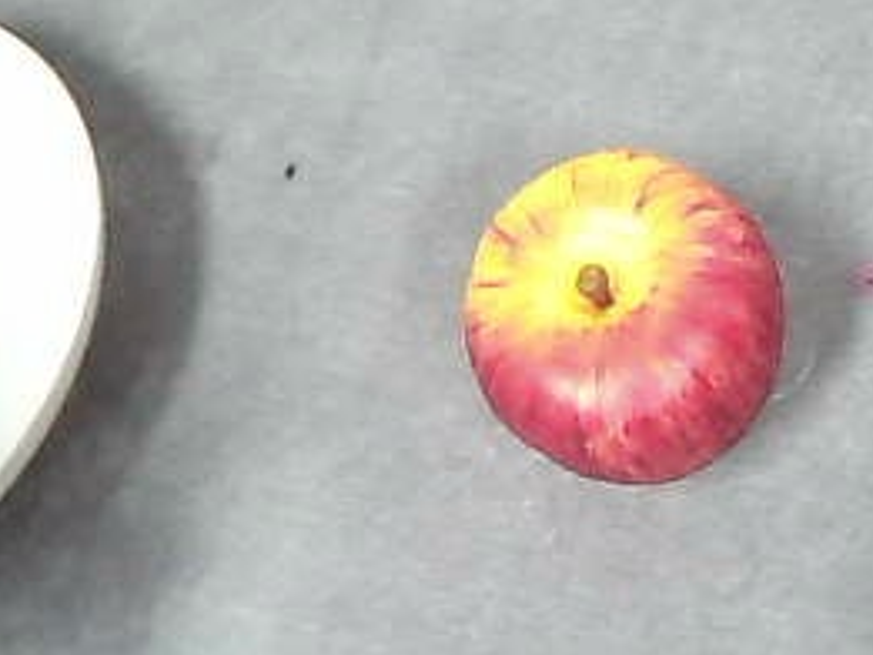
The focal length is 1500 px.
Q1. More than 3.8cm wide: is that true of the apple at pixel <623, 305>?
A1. yes

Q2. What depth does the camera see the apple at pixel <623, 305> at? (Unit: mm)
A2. About 318mm from the camera.

